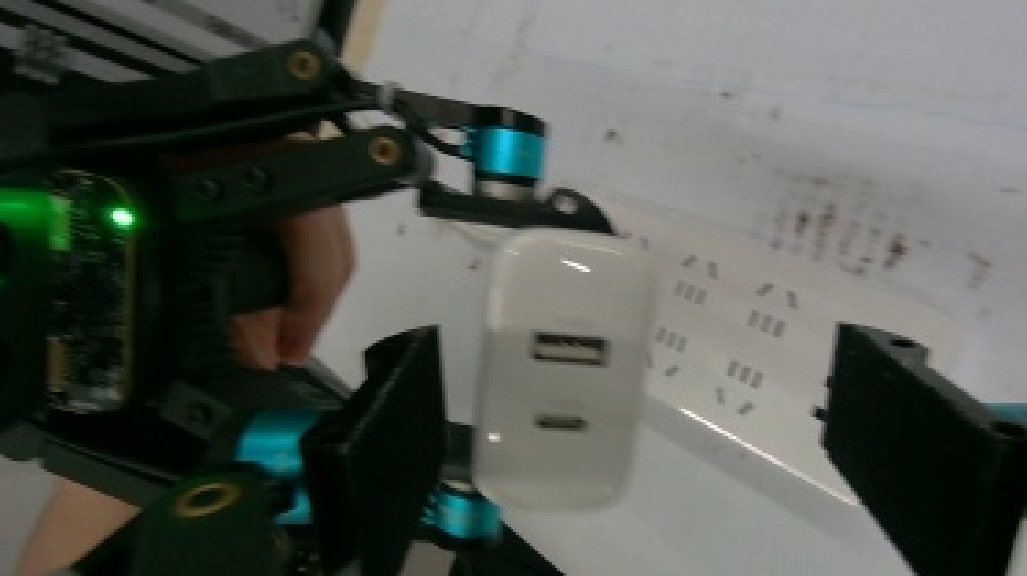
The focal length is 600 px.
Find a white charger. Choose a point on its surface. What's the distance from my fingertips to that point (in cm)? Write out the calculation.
Where the fingertips would meet: at (620, 363), depth ≈ 11.2 cm
White charger: at (572, 283), depth ≈ 11.4 cm
Ahead = object depth - fingertip depth = 11.4 - 11.2 = 0.2 cm
Right of the fingertips ≈ -0.9 cm
Down from the fingertips ≈ -1.5 cm
Total distance = √(ahead² + right² + down²) = √(0.2² + (-0.9)² + (-1.5)²) = 1.8 cm
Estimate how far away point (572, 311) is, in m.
0.11
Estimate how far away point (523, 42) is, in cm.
42.1
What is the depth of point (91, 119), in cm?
11.9
